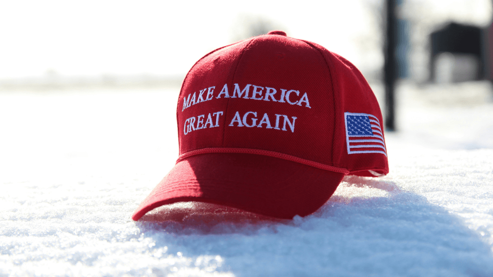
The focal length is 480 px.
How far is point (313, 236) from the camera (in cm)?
41.3
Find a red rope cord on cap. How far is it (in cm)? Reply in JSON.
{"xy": [263, 154], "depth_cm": 45.7}
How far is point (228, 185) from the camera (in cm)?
42.6
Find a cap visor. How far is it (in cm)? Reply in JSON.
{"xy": [245, 184], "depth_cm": 42.8}
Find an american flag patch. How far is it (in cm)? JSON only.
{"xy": [364, 133], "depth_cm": 50.5}
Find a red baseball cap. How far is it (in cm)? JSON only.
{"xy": [272, 129], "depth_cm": 46.4}
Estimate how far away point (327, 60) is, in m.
0.51
